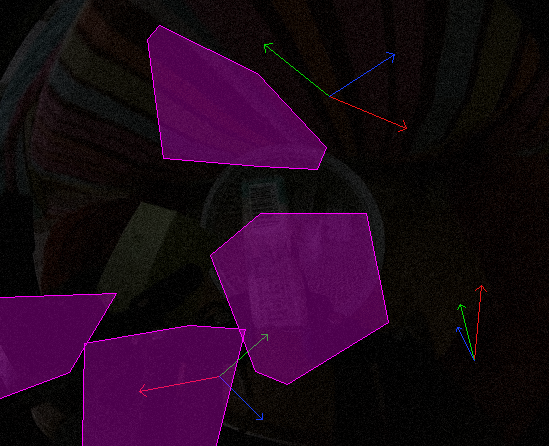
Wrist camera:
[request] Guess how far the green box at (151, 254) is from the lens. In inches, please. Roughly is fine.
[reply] 4
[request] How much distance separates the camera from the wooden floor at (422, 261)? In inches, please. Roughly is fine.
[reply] 16
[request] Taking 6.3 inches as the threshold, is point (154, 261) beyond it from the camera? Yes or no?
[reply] No
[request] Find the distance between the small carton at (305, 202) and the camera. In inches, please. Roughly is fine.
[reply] 15
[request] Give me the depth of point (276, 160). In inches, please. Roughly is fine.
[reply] 11
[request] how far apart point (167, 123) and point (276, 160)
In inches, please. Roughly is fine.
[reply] 6
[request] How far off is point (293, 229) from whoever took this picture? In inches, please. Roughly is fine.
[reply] 4
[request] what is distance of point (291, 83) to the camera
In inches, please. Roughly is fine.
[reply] 5
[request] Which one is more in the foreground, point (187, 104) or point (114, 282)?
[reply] point (114, 282)
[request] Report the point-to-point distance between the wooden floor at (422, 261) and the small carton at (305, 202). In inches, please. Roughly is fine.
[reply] 12
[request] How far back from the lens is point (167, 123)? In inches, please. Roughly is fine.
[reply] 6
